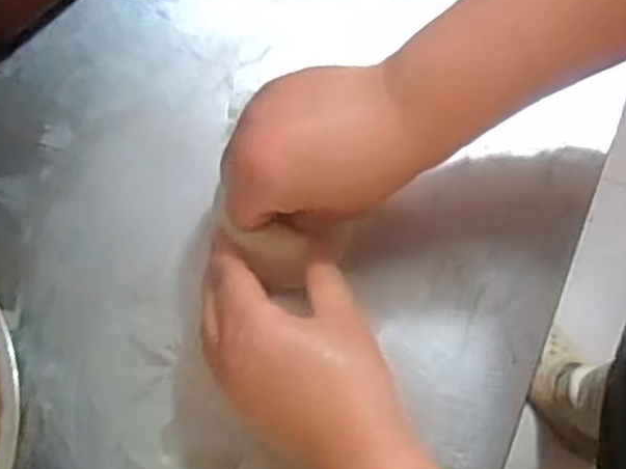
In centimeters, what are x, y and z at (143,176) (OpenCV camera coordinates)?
(-10.1, -3.5, 46.3)

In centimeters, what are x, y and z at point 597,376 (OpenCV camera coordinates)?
(39.5, 19.6, 111.7)

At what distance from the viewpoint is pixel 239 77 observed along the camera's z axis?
0.493 meters

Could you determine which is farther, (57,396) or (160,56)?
(160,56)

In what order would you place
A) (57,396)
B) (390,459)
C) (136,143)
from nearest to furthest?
(390,459), (57,396), (136,143)

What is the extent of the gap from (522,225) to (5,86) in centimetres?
32.7

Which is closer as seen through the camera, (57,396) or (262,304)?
(262,304)

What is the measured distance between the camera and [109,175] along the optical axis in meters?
0.463

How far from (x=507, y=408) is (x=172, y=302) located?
0.187 meters

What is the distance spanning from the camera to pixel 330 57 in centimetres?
50.0

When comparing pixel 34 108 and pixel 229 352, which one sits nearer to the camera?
pixel 229 352

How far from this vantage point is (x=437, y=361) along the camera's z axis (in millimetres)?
421

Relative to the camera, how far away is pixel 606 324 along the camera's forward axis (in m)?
1.184

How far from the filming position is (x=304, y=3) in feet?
1.681

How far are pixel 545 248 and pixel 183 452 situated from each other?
0.741ft

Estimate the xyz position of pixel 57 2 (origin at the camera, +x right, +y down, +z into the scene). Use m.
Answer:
(-0.170, -0.154, 0.508)

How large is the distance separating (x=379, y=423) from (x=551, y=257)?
0.524 ft

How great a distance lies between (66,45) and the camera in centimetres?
49.9

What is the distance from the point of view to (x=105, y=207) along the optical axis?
45.6cm

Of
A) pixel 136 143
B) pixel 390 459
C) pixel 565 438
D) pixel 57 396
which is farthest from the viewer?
pixel 565 438

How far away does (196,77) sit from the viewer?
1.614 ft

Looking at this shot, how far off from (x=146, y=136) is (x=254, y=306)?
0.536 feet
